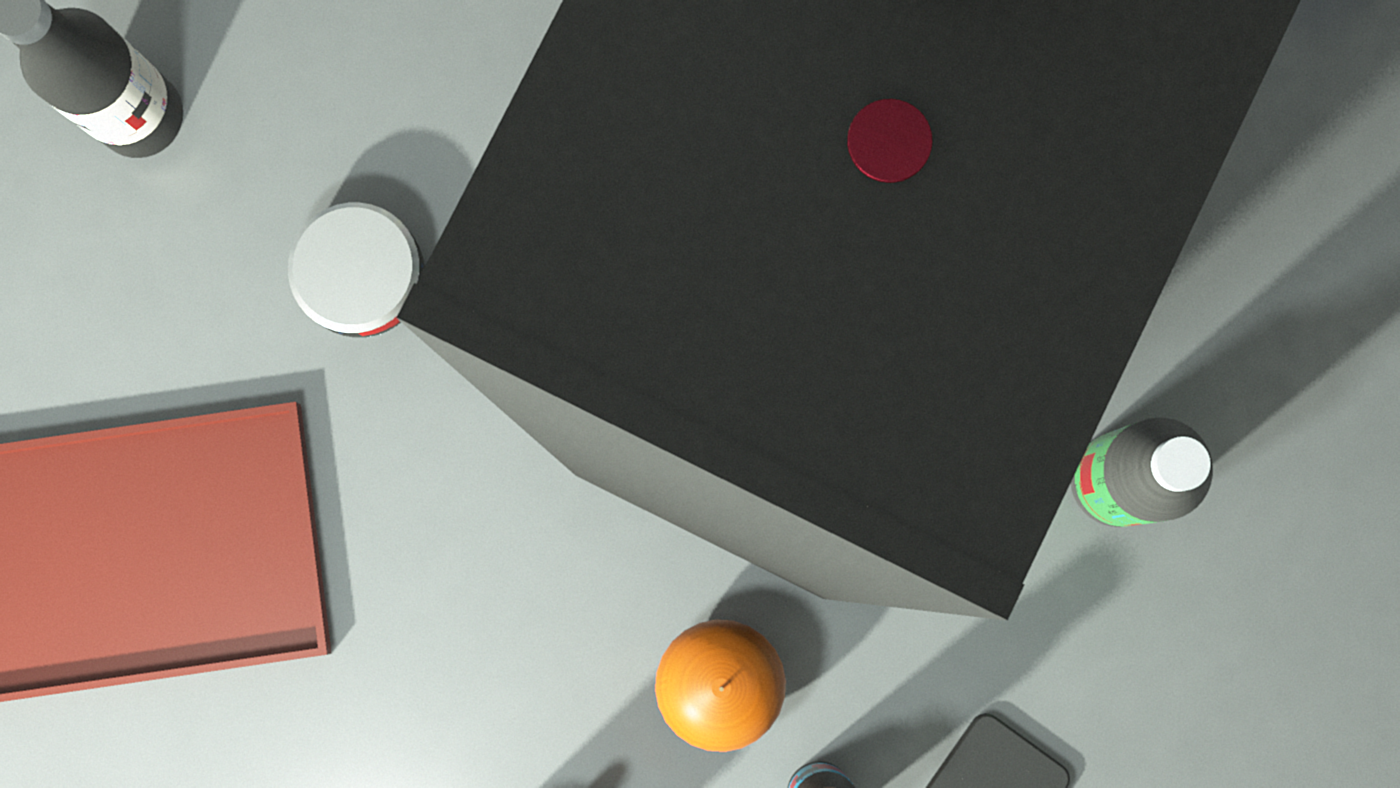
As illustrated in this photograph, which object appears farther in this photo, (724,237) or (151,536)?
(151,536)

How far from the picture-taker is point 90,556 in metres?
1.225

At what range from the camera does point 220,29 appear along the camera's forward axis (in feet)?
4.147

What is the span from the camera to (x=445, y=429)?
123.7cm

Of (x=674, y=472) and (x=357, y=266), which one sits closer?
(x=674, y=472)

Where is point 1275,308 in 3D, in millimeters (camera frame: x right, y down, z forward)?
(381, -57, 1245)

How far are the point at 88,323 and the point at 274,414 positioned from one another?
14.0 cm

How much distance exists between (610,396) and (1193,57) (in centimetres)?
18.3

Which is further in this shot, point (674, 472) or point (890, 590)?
point (890, 590)

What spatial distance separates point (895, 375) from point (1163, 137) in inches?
3.84

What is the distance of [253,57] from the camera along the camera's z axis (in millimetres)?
1262

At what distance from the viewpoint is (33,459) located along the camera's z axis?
4.041ft

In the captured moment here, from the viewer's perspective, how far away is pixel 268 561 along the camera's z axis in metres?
1.225

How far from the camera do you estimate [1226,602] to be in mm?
1226

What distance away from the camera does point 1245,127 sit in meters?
1.258

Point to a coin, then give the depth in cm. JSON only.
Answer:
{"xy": [889, 140], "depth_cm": 50.5}

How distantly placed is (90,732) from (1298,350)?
0.827m

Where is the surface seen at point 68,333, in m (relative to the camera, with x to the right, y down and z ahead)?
(-0.417, -0.040, 1.243)
